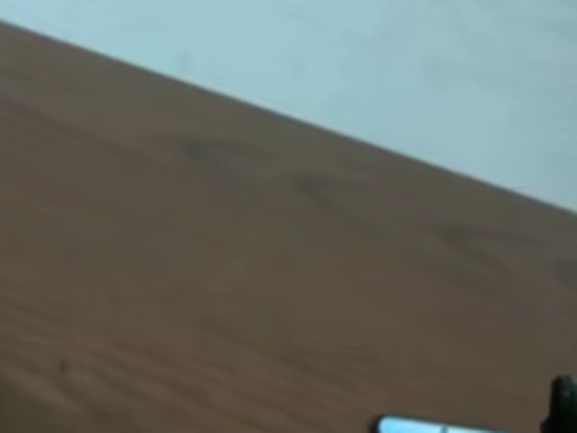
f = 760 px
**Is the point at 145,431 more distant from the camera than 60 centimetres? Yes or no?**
No.

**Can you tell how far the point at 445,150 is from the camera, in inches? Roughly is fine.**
25 inches.

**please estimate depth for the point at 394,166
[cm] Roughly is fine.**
63 centimetres.

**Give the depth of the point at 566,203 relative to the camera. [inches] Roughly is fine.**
26 inches.

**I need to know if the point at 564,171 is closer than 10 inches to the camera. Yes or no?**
No.

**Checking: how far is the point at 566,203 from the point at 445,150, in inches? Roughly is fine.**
5 inches.

